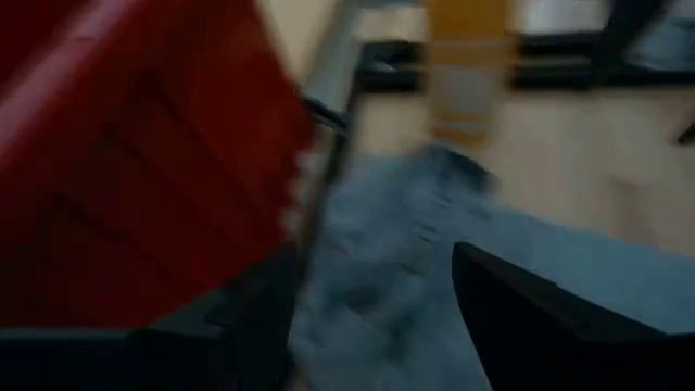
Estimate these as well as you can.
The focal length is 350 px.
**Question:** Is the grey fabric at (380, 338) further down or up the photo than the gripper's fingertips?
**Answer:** Down

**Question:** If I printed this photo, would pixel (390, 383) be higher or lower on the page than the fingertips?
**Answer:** Lower

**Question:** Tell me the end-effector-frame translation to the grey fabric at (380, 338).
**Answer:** 1.1 centimeters right; 12.0 centimeters down; 10.1 centimeters forward

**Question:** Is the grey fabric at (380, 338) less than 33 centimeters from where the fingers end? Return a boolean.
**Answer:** True

